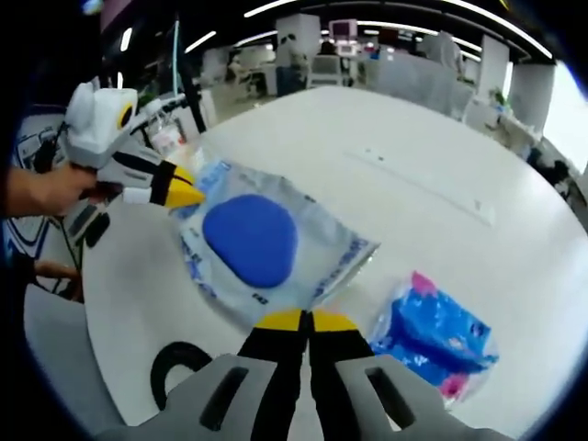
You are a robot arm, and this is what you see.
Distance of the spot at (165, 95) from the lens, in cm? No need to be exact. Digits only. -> 41
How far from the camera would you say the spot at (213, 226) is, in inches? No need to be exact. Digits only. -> 7
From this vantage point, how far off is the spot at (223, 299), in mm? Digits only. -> 147
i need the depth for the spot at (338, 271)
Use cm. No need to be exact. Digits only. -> 14
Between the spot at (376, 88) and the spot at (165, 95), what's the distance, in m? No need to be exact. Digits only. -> 1.02
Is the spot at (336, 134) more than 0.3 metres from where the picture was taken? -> Yes
